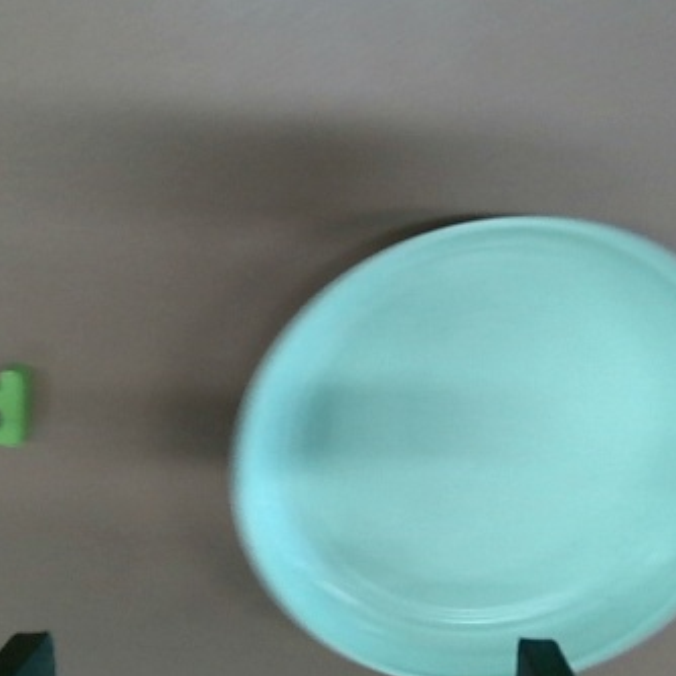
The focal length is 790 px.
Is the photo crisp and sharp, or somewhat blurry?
Somewhat blurry
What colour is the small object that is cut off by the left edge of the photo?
The small object at the left edge is bright green.
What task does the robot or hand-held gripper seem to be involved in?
Possibly tabletop pick-and-place
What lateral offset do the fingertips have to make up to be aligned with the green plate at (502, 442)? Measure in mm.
Right: 74 mm.
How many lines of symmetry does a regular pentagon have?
A regular pentagon has five lines of symmetry.
